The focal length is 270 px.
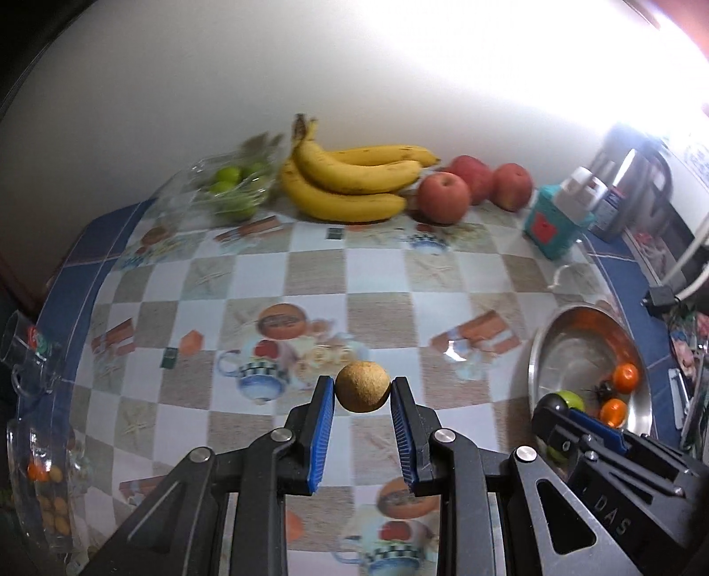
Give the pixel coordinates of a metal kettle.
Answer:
(629, 186)

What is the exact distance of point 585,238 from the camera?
1.189ft

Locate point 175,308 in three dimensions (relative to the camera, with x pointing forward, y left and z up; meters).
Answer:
(0.267, 0.215, 0.005)

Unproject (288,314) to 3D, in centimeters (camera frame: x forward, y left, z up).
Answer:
(26.8, 7.1, -0.2)

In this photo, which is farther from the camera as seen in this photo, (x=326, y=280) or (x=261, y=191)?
(x=261, y=191)

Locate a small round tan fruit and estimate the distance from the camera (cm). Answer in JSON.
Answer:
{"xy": [362, 387], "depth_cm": 11.2}

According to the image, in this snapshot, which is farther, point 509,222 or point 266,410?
point 509,222

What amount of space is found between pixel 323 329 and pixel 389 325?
6.4 cm

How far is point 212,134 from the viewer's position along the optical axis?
33.3cm

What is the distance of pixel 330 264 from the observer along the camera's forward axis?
0.978 feet

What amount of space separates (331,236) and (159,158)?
388 millimetres

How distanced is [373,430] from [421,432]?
146 millimetres

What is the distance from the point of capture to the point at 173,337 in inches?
9.83

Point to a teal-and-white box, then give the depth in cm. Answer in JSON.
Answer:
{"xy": [559, 222], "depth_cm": 27.9}

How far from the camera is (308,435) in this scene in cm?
7.9

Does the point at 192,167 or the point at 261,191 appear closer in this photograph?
the point at 261,191

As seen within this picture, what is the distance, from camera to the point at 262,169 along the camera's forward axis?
0.346 meters

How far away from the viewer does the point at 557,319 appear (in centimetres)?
23.8

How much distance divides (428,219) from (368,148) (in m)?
0.130

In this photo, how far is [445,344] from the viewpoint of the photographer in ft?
0.833
